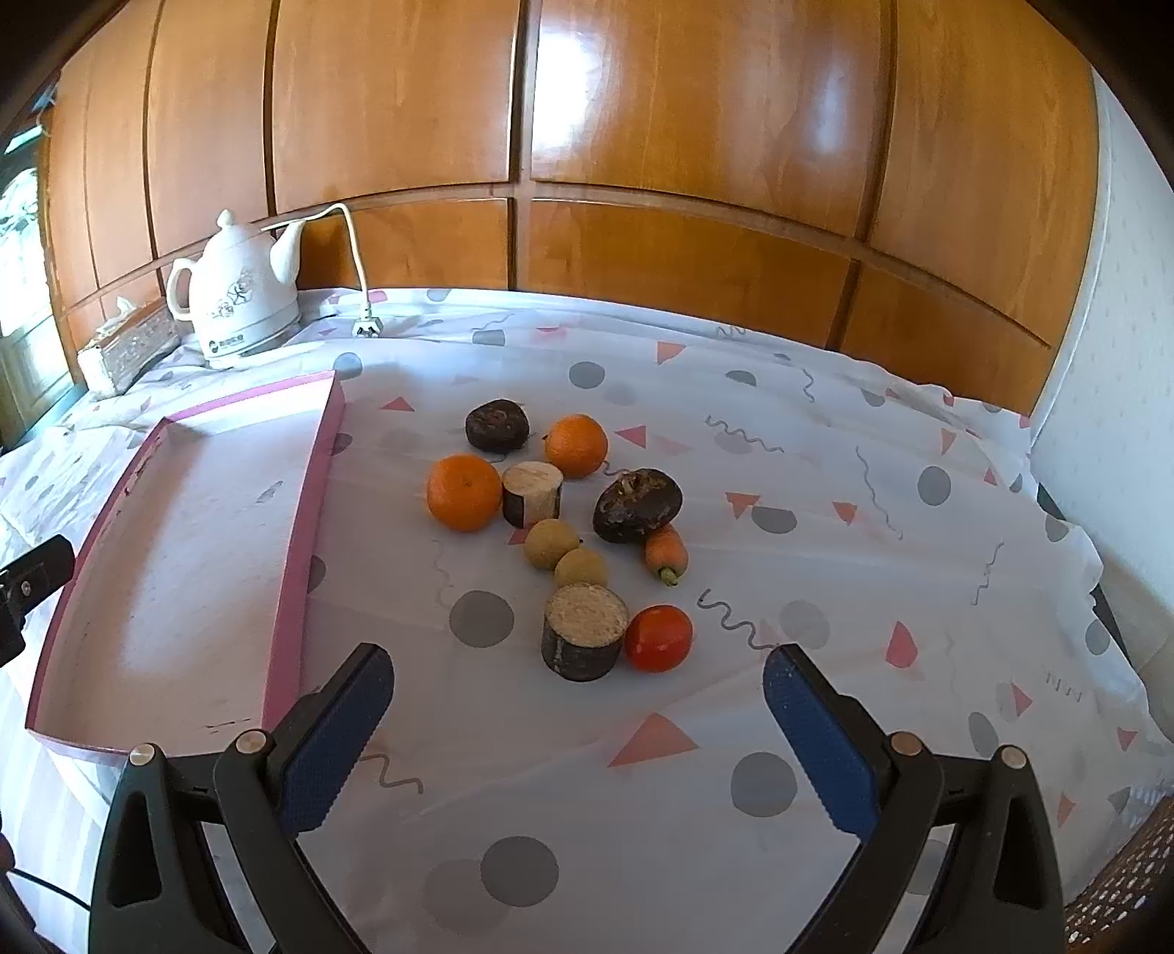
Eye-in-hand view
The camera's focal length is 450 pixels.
Operator: Let me check the distance from the spotted plastic cloth @ x=862, y=518 to the red tomato @ x=658, y=641.
Robot: That's roughly 202 mm.
Operator: is the red tomato @ x=658, y=641 thinner than 60 mm across
(yes/no)
Robot: Yes
Operator: Of the red tomato @ x=658, y=641 and the spotted plastic cloth @ x=862, y=518, which is a longer way from the camera?
Robot: the spotted plastic cloth
